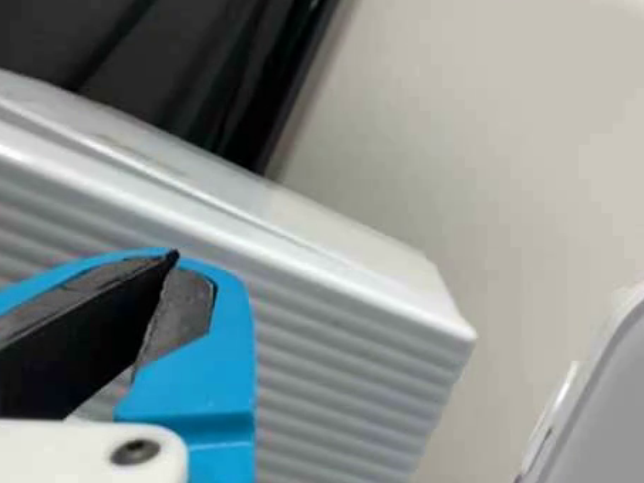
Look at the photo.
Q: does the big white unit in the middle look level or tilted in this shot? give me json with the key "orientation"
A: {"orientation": "tilted"}
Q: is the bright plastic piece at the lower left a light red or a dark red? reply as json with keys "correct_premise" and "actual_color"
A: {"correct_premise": false, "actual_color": "blue"}
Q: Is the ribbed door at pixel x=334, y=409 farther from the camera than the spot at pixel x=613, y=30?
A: nope
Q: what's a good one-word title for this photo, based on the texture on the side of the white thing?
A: ridges
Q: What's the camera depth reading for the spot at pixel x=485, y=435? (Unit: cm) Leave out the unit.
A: 77.5
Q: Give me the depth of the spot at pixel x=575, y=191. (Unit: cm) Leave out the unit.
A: 74.1
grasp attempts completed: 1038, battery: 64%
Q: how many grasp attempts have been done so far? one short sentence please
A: 1038 grasp attempts have been completed.
